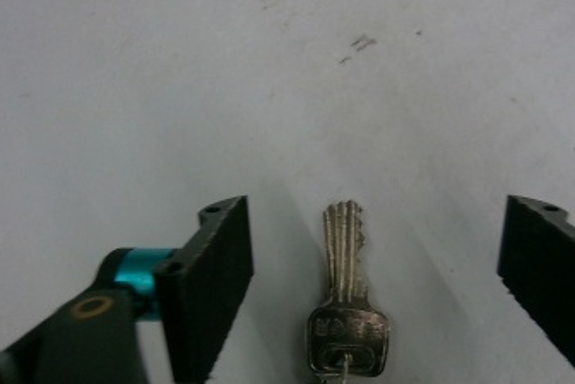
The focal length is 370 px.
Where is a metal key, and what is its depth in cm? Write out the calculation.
Pixel: (348, 328)
Opposite edges: (347, 203), (347, 354)
Span in the image = 354 − 203 = 151 px
Physical span ≈ 4.6 cm
Depth = focal length × physical span ÷ span in the image = 370 × 4.6 ÷ 151 = 11.3 cm
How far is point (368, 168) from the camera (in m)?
0.128
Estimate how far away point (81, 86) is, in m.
0.143
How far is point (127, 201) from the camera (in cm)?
13.1
